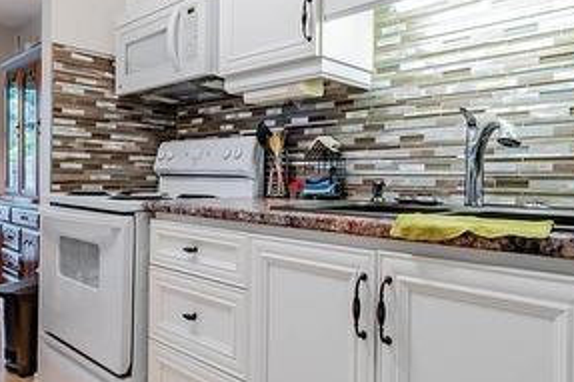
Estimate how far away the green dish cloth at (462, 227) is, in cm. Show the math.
Opposite edges: (390, 228), (552, 227)
Real span ~ 29.5 cm
Span in pixels = sqrt((552 - 390)**2 + (228 - 227)**2) = 162 px
Focal length ~ 480 px
Distance from the camera = focal length * real span / span in pixels = 480 * 29.5 / 162 = 87.4 cm
